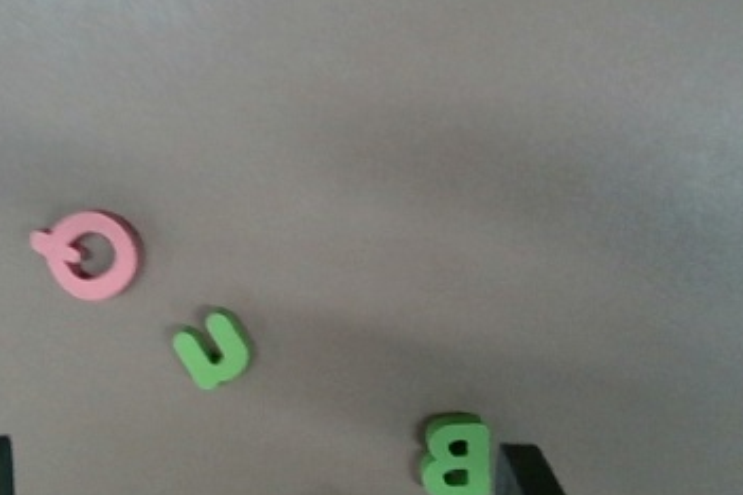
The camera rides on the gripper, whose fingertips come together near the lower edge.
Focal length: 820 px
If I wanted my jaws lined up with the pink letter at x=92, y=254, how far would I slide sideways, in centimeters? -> Left by 7.1 centimetres.
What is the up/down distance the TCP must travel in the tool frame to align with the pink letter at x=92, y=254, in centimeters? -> Up by 1.8 centimetres.
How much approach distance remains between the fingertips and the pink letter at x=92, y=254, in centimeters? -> 14.5 centimetres.
